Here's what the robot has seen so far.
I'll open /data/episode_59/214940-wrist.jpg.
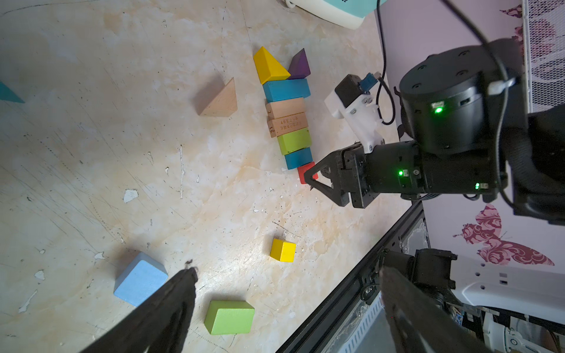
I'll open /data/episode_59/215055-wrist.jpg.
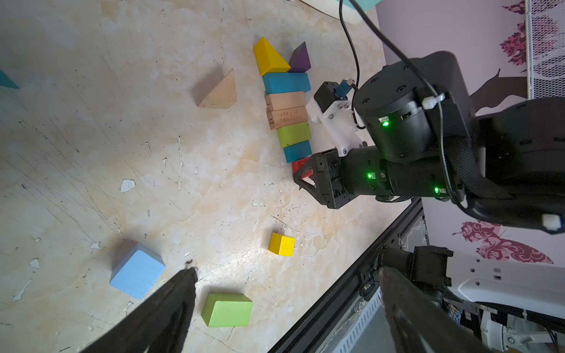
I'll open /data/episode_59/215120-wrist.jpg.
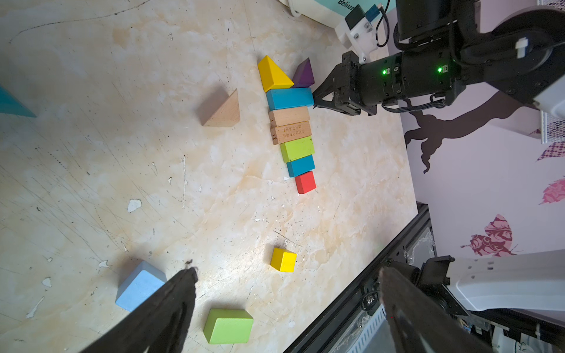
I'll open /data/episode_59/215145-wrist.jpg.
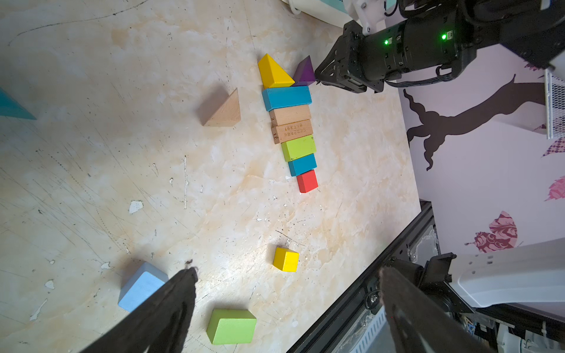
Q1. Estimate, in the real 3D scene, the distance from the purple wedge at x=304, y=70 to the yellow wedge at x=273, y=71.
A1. around 6.7 cm

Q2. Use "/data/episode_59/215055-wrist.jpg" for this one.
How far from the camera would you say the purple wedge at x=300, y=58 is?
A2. around 32.3 cm

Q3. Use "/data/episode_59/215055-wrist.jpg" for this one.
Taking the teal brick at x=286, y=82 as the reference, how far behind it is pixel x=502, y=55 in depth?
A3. around 15.7 cm

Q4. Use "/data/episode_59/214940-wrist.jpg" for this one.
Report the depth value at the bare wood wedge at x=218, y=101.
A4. around 23.6 cm

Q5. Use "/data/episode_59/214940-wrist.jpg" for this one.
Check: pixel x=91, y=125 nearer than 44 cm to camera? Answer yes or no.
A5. yes

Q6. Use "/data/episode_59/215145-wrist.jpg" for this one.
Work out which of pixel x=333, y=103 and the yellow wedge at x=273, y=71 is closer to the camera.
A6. the yellow wedge at x=273, y=71

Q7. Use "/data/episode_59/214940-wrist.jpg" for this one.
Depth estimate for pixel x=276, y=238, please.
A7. around 30.4 cm

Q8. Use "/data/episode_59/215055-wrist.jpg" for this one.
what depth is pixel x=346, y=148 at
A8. around 25.9 cm

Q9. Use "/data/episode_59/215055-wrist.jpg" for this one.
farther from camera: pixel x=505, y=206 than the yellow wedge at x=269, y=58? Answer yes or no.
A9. no

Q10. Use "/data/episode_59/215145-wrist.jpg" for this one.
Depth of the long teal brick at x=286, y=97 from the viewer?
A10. around 31.5 cm

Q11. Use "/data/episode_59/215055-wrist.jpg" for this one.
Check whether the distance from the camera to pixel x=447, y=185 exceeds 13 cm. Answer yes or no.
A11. yes

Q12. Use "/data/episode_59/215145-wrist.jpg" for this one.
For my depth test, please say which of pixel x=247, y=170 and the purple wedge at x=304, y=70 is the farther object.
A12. the purple wedge at x=304, y=70

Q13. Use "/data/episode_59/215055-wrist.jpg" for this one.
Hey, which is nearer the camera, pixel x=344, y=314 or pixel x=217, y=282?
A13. pixel x=217, y=282

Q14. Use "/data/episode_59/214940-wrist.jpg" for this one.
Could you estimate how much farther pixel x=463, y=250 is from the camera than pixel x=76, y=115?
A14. around 44.6 cm

